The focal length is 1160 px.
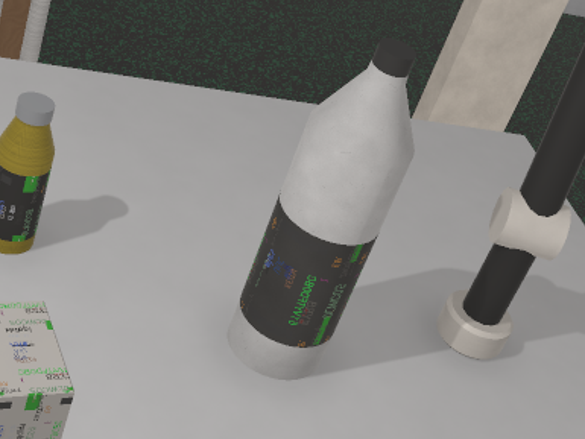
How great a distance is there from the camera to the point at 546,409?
1094 mm

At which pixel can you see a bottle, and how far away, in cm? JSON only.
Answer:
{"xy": [20, 176], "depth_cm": 98.5}

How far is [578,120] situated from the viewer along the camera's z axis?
3.298 ft

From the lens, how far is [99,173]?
117.1cm

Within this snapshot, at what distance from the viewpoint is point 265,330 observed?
98.7 cm

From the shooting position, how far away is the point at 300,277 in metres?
0.948

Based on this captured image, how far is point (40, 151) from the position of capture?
0.979 metres
